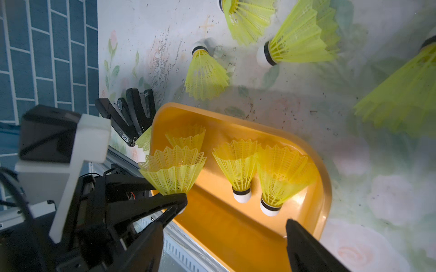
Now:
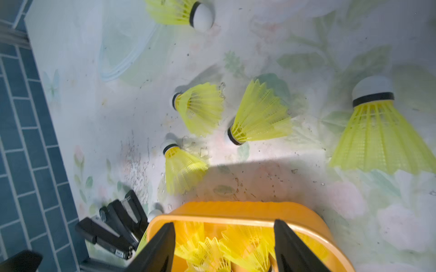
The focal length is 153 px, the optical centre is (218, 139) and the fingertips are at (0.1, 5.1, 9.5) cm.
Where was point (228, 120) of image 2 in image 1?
[269, 38]
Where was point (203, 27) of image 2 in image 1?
out of view
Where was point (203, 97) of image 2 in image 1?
[253, 2]
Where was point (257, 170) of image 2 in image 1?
[275, 101]
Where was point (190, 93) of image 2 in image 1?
out of view
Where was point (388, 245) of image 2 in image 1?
[368, 210]
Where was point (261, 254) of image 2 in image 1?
[247, 167]
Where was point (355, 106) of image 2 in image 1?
[424, 47]
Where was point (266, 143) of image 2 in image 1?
[298, 75]
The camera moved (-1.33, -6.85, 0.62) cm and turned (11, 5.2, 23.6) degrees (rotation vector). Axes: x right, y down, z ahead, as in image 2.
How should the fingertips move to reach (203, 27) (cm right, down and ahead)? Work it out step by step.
Match in image 1: out of view, so can't triangulate
Depth: about 20.0 cm
Right of the camera: about -2.1 cm
Down from the camera: about -13.7 cm
From the fingertips = (right, down, depth) - fingertips = (-2.1, -13.7, 20.0) - (0.1, 5.1, 9.5) = (-2.2, -18.8, 10.5) cm
If I closed now, would that point be between the fingertips? no
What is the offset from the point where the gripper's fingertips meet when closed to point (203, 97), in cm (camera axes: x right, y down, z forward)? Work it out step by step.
Match in image 1: (253, 2)
Lens distortion: small
With the camera's turn undone = (253, 2) rotated by (-11, -5.2, -23.6) degrees = (191, 48)
Disparity in y = 48 - 97 = -49 px
Pixels from centre = 48 - 139 = -91 px
Depth = (focal length * move down - pixels from centre * move ahead) / disparity = (153 * (-6.85) - (-91) * 0.62) / (-49) = (-1048.05 - (-56.42)) / (-49) = -991.63 / (-49) = 20.2 cm
Right of the camera: about -2.0 cm
Down from the camera: about -5.3 cm
From the fingertips = (right, down, depth) - fingertips = (-2.0, -5.3, 20.2) - (0.1, 5.1, 9.5) = (-2.1, -10.4, 10.7) cm
If I closed now, would that point be between the fingertips? no
